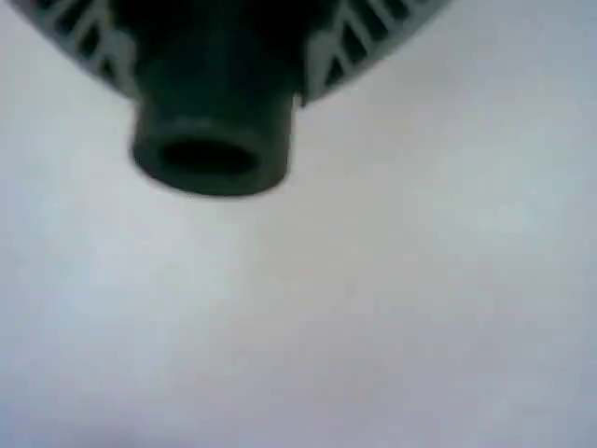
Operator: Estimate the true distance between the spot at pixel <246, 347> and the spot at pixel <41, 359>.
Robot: 8.3 cm.
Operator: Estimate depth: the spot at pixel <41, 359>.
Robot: 17.2 cm.
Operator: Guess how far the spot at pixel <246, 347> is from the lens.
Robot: 17.6 cm.
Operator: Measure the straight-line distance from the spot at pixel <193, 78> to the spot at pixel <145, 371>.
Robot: 14.3 cm.
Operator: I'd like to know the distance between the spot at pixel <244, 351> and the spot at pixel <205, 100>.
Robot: 13.4 cm.
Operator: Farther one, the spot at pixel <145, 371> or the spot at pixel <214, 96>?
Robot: The spot at pixel <145, 371>.
